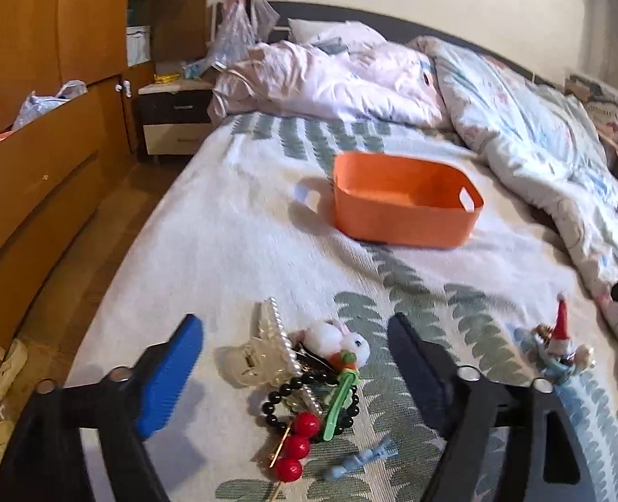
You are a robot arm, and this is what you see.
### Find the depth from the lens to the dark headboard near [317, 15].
1089 mm.

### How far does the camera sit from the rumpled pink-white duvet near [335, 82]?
660 mm.

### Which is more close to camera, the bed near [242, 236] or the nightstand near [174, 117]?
The bed.

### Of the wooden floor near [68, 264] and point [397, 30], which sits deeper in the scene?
Point [397, 30].

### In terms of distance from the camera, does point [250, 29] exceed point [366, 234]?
Yes.

